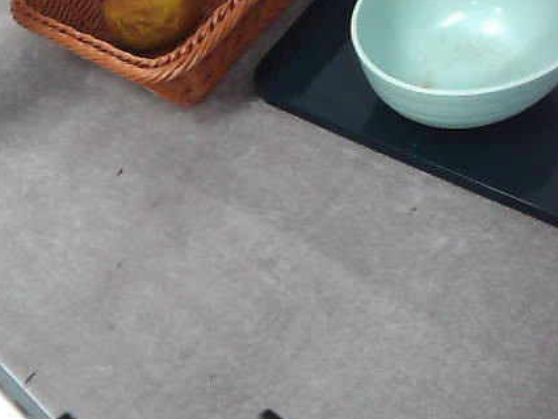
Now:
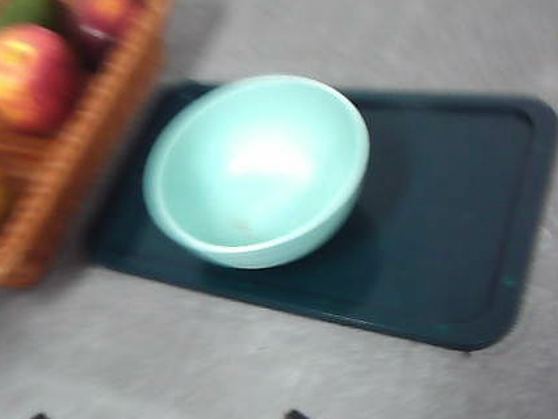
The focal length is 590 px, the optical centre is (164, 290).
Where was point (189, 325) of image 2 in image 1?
[342, 172]
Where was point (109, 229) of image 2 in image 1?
[282, 65]
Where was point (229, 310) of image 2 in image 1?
[387, 167]
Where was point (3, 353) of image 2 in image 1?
[150, 160]
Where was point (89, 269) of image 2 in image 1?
[251, 102]
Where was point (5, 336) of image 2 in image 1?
[156, 146]
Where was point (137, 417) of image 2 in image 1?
[268, 242]
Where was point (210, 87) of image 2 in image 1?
out of view
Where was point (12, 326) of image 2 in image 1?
[164, 138]
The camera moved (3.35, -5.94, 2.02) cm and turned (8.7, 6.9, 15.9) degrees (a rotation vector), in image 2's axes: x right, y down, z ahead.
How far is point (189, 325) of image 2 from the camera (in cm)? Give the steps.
Same point in image 1: (342, 172)
Lens distortion: small
Without the rotation = (342, 172) rotated by (-8.7, -6.9, -15.9) degrees = (240, 232)
Shift in y = 232 - 325 = -93 px
Pixels from centre = 232 - 290 = -58 px
Depth = (focal length * move down - pixels from centre * move ahead) / shift = (590 * (-5.94) - (-58) * 2.02) / (-93) = (-3504.6 - (-117.16)) / (-93) = -3387.44 / (-93) = 36.4 cm
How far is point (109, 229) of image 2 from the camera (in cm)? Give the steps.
Same point in image 1: (282, 65)
Lens distortion: small
Without the rotation = (282, 65) rotated by (-8.7, -6.9, -15.9) degrees = (156, 151)
Shift in y = 151 - 229 = -78 px
Pixels from centre = 151 - 290 = -139 px
Depth = (focal length * move down - pixels from centre * move ahead) / shift = (590 * (-5.94) - (-139) * 2.02) / (-78) = (-3504.6 - (-280.78)) / (-78) = -3223.82 / (-78) = 41.3 cm
